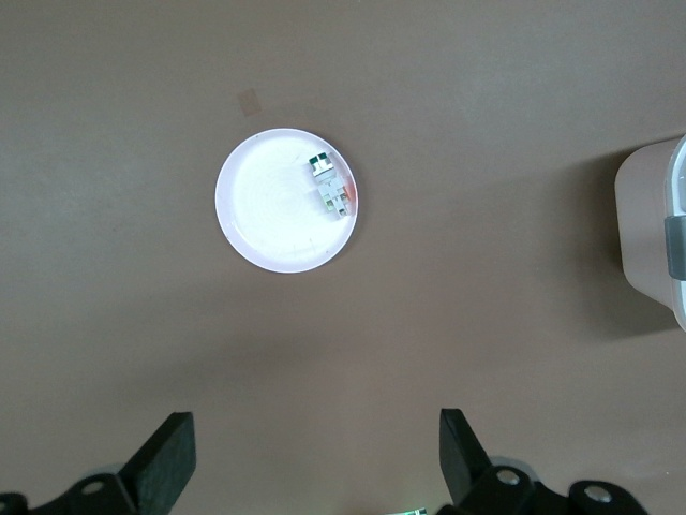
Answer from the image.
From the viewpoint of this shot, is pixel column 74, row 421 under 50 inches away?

yes

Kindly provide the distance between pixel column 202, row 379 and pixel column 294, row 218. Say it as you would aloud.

eleven inches

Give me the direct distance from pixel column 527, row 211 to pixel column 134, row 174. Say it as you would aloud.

twenty-one inches

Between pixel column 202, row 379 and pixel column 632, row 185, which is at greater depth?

pixel column 202, row 379

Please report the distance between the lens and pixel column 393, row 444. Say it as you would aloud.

twenty-five inches

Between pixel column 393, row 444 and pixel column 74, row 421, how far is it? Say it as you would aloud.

nineteen inches

